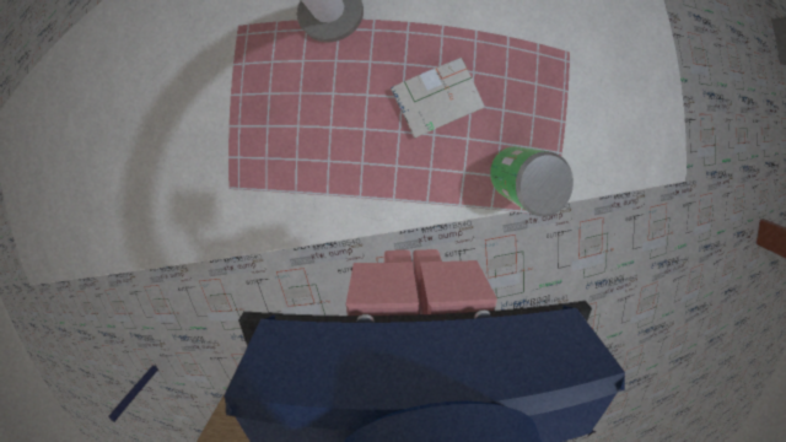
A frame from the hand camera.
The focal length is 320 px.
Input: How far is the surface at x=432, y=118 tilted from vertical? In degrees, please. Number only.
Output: 90
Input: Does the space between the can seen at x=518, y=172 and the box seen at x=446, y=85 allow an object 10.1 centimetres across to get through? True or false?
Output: false
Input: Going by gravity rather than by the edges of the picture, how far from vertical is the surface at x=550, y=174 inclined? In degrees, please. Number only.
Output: 90
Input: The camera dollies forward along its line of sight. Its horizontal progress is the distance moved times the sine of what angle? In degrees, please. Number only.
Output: 16
